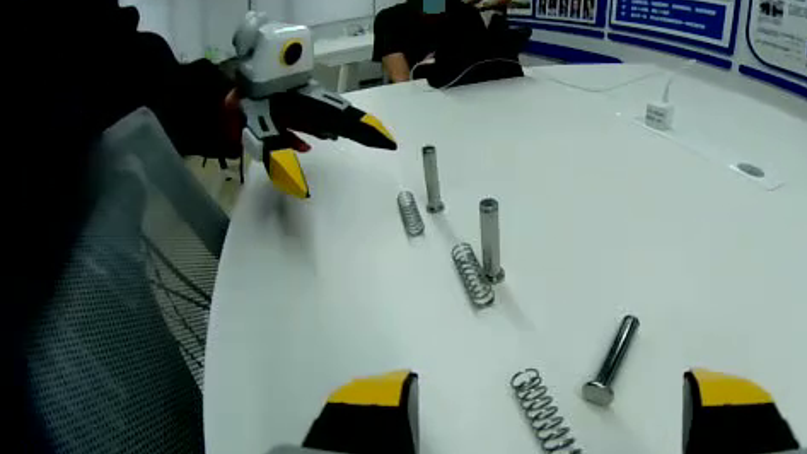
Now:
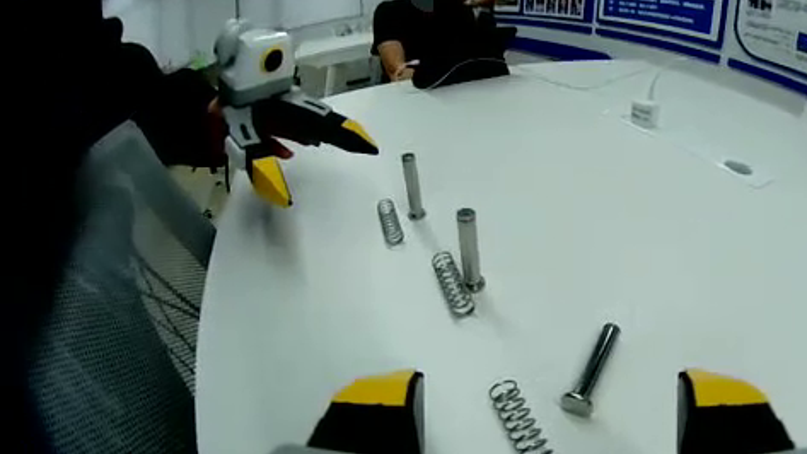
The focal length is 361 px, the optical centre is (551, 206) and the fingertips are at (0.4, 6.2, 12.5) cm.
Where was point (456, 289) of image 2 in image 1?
[476, 280]
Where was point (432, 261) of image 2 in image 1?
[452, 253]
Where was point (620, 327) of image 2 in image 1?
[639, 320]
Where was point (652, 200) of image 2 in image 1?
[666, 199]
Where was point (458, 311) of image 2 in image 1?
[477, 302]
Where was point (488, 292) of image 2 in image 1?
[507, 284]
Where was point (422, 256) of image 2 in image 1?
[441, 248]
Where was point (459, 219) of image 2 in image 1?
[482, 209]
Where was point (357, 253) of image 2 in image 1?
[371, 246]
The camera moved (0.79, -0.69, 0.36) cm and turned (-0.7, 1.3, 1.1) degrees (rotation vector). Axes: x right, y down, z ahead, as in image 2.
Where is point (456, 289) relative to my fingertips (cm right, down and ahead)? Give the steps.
Match in image 1: (476, 280)
Lens distortion: too large to triangulate
Depth ~ 22.4 cm
Right of the camera ~ -6.2 cm
Down from the camera ~ 5.3 cm
From the fingertips = (right, down, depth) - fingertips = (-6.2, 5.3, 22.4) - (0.4, 6.2, 12.5) = (-6.6, -0.9, 9.9) cm
If I closed now, would that point be between the fingertips? no
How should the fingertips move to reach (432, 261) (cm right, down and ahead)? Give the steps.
Match in image 1: (452, 253)
Lens distortion: too large to triangulate
Depth ~ 24.1 cm
Right of the camera ~ -8.4 cm
Down from the camera ~ 3.9 cm
From the fingertips = (right, down, depth) - fingertips = (-8.4, 3.9, 24.1) - (0.4, 6.2, 12.5) = (-8.8, -2.3, 11.6) cm
If I closed now, would that point be between the fingertips? no
